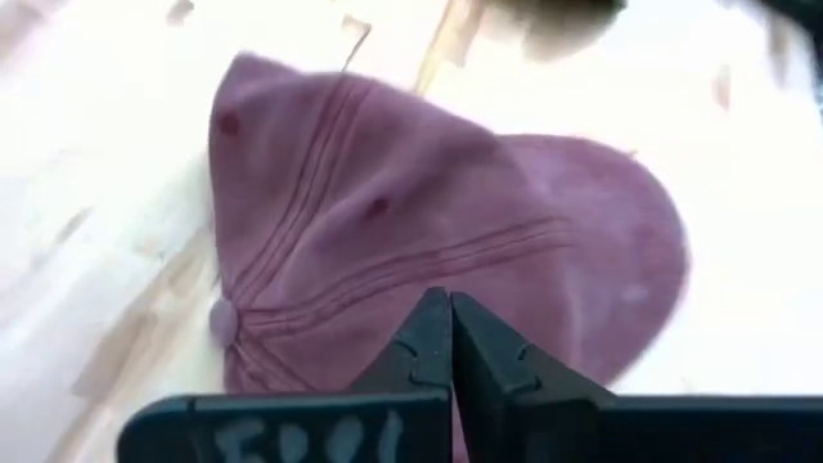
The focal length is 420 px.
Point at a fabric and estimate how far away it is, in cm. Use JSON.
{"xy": [381, 201], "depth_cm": 14.3}
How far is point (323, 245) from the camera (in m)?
0.14
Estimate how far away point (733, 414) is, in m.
0.04
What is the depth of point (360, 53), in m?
0.23
